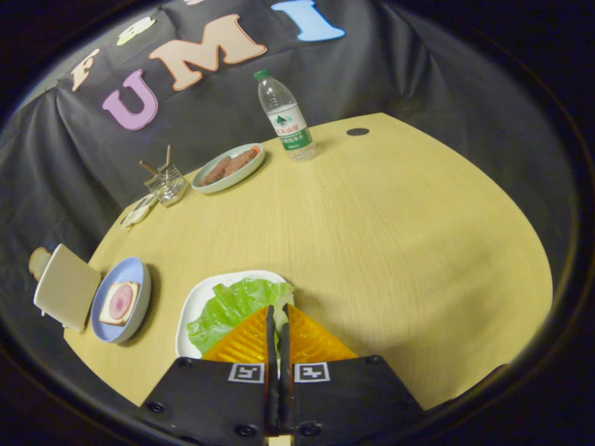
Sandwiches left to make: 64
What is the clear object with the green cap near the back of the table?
It is a plastic water bottle.
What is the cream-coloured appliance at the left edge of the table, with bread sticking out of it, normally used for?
Toasting bread
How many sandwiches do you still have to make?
64 sandwiches
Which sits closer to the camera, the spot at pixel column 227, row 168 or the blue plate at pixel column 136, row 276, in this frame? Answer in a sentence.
Depth-wise, of the spot at pixel column 227, row 168 and the blue plate at pixel column 136, row 276, the nearer is the blue plate.
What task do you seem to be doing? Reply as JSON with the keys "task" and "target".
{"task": "preparing a sandwich", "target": "lettuce"}
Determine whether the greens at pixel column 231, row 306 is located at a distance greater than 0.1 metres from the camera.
yep
